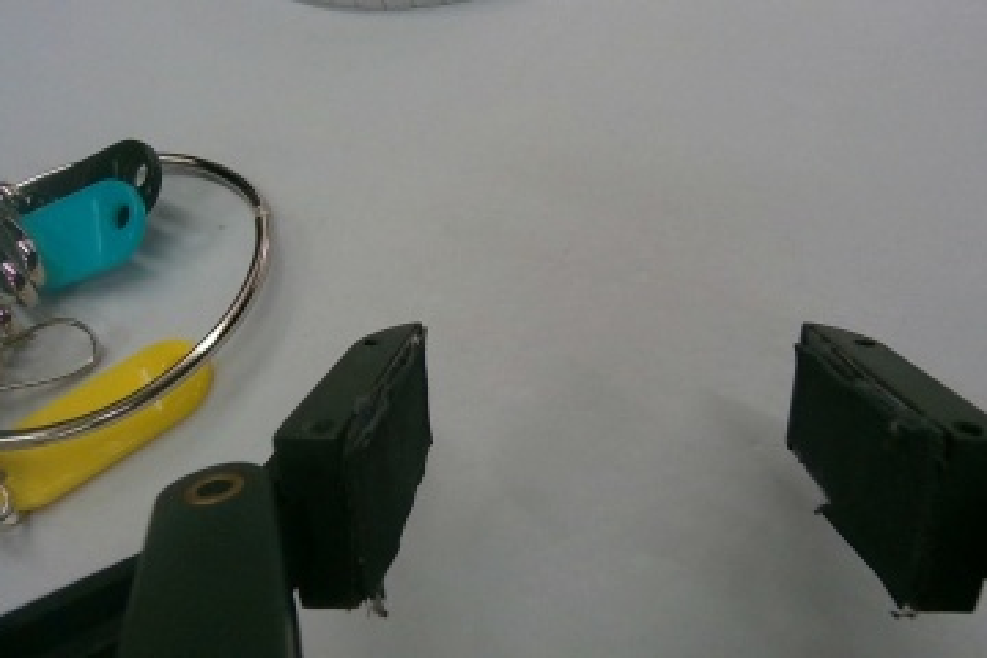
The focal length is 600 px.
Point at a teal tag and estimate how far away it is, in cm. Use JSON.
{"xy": [86, 228], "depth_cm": 14.3}
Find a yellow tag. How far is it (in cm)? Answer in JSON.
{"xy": [47, 470], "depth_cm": 12.2}
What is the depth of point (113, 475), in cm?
12.5
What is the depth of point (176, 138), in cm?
17.6
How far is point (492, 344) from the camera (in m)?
0.13
